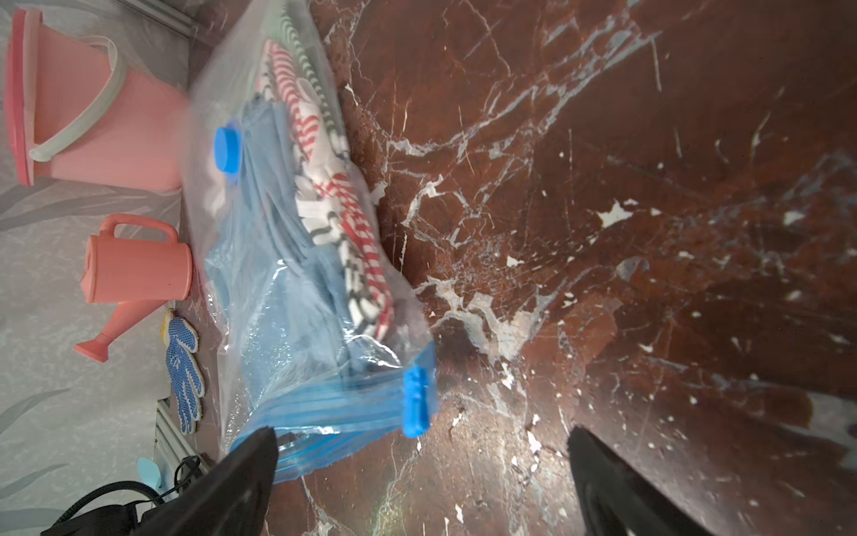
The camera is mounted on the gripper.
how far sideways is the small blue zip slider at (415,427) from the tool tip
Answer: 0.2 centimetres left.
What forward advance puts the fingertips level with the small blue zip slider at (415,427)?
Answer: About 3.5 centimetres.
